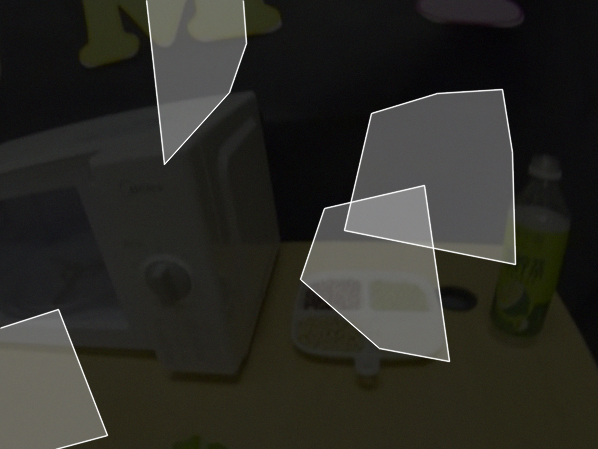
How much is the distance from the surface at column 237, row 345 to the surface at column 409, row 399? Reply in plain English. Straight-line distance, the surface at column 237, row 345 to the surface at column 409, row 399: 16.9 cm.
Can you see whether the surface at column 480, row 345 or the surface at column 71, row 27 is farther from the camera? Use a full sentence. Of the surface at column 480, row 345 and the surface at column 71, row 27, the more remote from the camera is the surface at column 71, row 27.
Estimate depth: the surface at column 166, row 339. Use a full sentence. The camera sees the surface at column 166, row 339 at a depth of 38.2 cm.
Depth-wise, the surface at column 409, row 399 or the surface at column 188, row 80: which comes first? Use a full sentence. Checking the surface at column 409, row 399 against the surface at column 188, row 80, the one with less depth is the surface at column 409, row 399.
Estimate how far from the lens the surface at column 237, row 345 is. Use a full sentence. The camera sees the surface at column 237, row 345 at a depth of 39.4 cm.
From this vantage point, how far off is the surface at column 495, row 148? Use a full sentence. Seen from the camera, the surface at column 495, row 148 lies at a depth of 67.1 cm.
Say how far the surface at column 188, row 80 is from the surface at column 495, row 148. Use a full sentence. Between the surface at column 188, row 80 and the surface at column 495, row 148, the distance is 50.3 cm.
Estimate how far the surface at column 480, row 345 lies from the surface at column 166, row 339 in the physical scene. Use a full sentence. The estimated distance from the surface at column 480, row 345 to the surface at column 166, row 339 is 32.0 cm.
